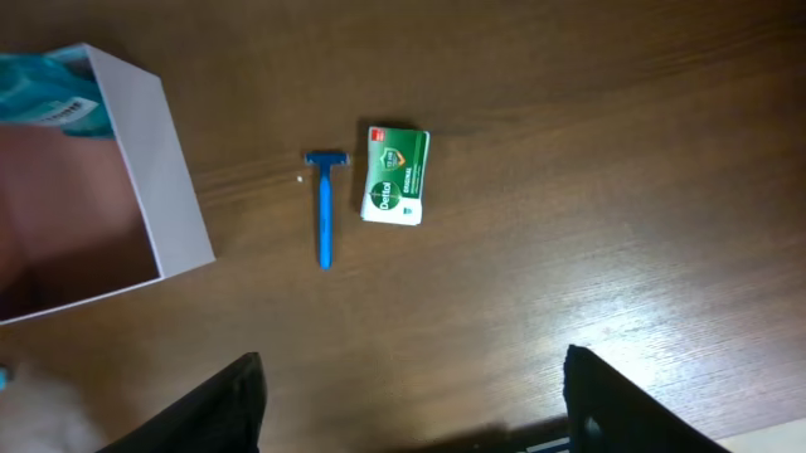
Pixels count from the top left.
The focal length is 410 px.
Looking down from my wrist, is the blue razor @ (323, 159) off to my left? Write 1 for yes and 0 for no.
1
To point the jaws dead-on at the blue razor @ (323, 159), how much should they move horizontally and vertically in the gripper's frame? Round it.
Shift 8 centimeters left and 4 centimeters down.
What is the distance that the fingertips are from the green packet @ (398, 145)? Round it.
Around 30 centimeters, I'd say.
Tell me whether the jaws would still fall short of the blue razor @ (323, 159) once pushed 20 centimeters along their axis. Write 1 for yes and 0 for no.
1
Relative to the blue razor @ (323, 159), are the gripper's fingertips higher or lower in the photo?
In the photo, the gripper's fingertips appear lower than the blue razor @ (323, 159).
